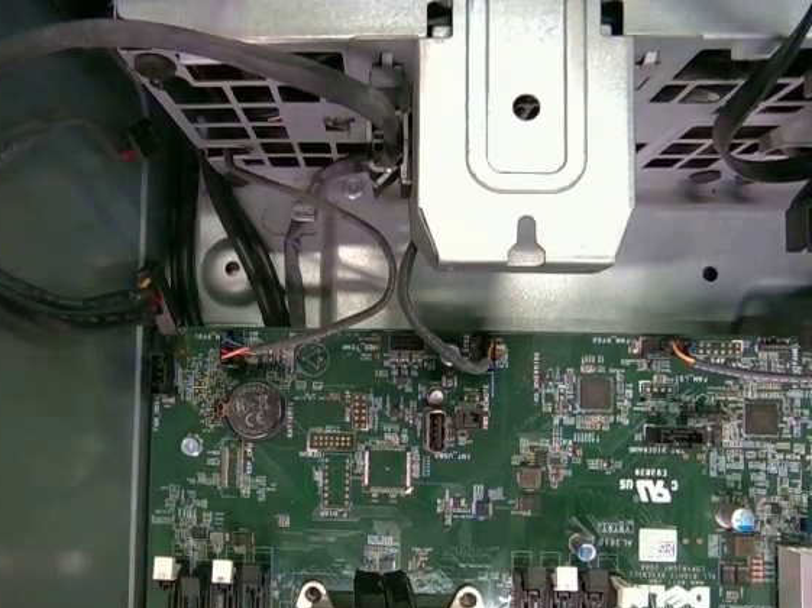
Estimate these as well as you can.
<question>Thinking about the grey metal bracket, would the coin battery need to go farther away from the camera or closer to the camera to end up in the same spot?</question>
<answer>closer</answer>
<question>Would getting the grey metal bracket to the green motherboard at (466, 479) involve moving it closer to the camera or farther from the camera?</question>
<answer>farther</answer>
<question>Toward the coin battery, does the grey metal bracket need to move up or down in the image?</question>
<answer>down</answer>
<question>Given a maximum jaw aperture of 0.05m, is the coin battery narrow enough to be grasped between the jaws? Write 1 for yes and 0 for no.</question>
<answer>1</answer>
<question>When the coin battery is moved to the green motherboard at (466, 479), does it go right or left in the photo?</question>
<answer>right</answer>
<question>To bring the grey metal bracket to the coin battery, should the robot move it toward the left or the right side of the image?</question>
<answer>left</answer>
